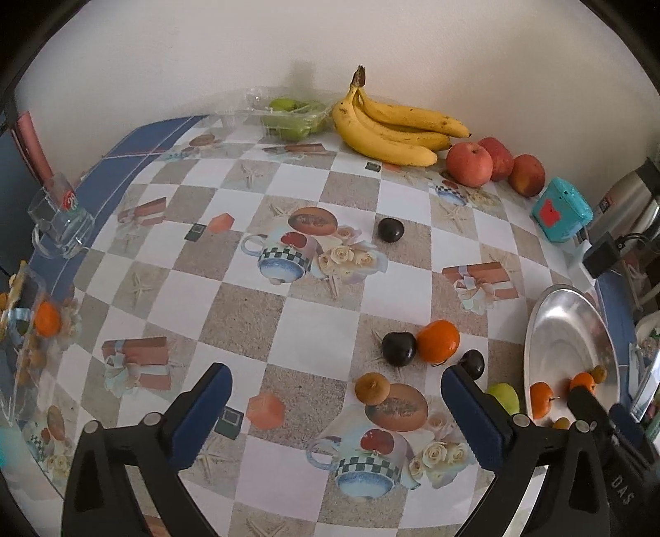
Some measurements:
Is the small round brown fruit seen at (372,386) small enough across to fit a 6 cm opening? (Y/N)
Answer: Y
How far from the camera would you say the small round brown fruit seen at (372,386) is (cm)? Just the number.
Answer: 16.9
